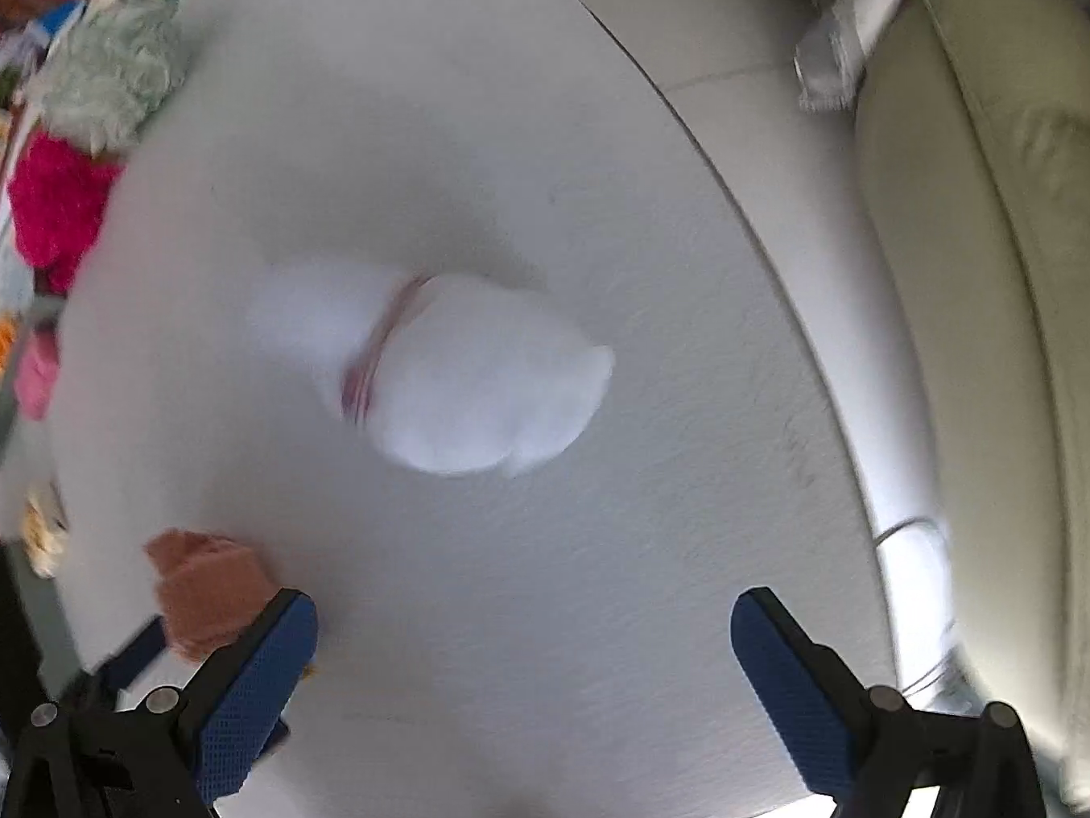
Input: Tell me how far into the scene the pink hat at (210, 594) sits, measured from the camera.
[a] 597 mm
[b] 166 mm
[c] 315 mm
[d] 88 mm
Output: b
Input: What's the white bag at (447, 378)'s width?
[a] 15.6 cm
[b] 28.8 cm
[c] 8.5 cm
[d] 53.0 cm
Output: c
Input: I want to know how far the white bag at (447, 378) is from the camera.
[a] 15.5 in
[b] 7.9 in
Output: b
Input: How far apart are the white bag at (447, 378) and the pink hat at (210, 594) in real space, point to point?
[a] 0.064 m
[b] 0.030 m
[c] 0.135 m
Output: c
